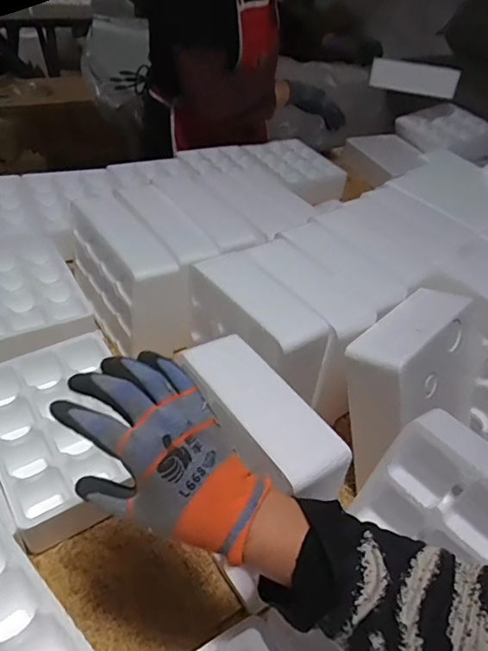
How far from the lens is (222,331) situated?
613 mm

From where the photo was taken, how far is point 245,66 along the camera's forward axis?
1.194m

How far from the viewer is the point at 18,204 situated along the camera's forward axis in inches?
38.99

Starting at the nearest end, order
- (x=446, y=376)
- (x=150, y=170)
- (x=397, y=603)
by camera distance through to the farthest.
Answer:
(x=397, y=603) → (x=446, y=376) → (x=150, y=170)

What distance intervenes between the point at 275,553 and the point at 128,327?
465 millimetres

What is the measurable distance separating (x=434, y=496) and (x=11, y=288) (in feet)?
2.237

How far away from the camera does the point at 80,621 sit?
1.743ft

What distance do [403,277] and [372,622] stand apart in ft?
1.356

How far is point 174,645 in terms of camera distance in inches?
20.56

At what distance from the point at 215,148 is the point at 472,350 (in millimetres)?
890

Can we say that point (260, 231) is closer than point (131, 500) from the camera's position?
No

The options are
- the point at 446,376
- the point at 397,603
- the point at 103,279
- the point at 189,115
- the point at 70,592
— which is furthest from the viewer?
the point at 189,115

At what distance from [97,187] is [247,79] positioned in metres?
0.462

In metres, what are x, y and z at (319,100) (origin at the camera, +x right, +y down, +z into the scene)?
(0.184, -0.548, 1.228)

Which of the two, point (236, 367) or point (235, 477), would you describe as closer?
point (235, 477)

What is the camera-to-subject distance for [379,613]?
34.4 centimetres

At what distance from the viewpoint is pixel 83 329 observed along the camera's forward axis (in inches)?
30.58

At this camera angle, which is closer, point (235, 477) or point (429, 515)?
point (235, 477)

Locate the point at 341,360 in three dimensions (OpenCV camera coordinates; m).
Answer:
(0.111, 0.040, 0.569)

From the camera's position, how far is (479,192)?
2.881 ft

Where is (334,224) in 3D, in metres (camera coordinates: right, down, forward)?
(0.130, -0.145, 0.724)

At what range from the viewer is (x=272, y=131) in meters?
2.197

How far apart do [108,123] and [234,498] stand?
2.054 metres
